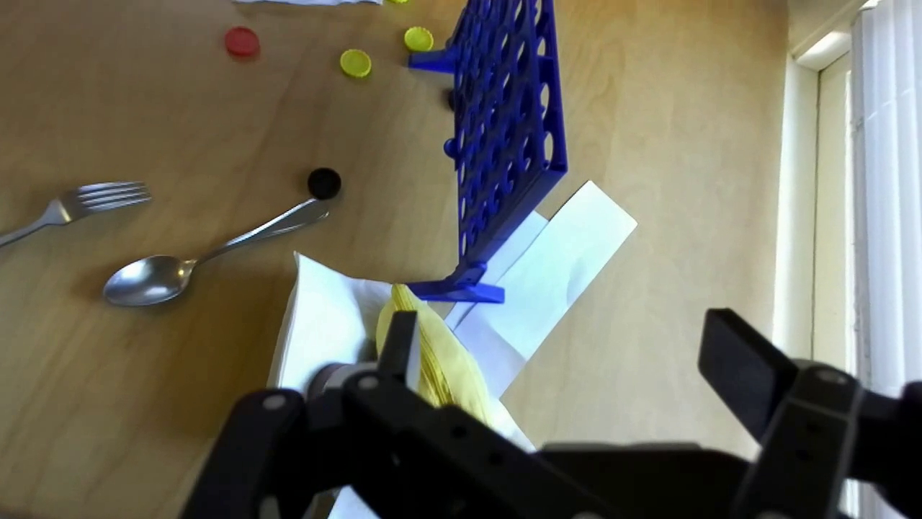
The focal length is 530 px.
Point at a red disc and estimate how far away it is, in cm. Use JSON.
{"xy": [241, 42], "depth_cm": 54.0}
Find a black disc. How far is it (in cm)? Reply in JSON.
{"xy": [323, 183], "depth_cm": 51.2}
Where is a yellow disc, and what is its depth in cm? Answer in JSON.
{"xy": [355, 63], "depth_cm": 56.6}
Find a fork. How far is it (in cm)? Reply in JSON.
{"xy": [94, 202], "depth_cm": 44.4}
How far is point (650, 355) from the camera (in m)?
0.544
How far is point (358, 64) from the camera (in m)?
0.567
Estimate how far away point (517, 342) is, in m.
0.508
